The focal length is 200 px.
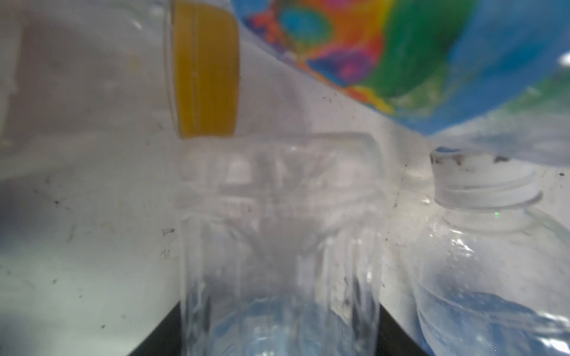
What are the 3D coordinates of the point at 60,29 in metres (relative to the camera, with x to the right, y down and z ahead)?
(-0.087, -0.054, 0.079)

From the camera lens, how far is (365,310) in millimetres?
76

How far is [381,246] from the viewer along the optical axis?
0.120m

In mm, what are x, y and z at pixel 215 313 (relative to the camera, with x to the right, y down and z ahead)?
(-31, 62, 96)

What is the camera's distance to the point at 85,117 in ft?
0.274

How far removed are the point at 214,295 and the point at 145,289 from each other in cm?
3.3

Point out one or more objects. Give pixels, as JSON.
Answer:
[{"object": "clear bottle", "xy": [278, 246]}, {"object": "bright-labelled bottle", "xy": [432, 55]}, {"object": "yellow cap", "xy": [203, 67]}]

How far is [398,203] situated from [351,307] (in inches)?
2.41

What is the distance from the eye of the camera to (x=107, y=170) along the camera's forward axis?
0.087 meters

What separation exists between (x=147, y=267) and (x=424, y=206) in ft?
0.506

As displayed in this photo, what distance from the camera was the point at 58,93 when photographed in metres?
0.081

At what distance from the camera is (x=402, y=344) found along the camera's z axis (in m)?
0.059

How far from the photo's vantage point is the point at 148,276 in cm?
9.6

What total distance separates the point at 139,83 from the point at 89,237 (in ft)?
0.221

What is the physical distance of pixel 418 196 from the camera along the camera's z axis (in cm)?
11.9
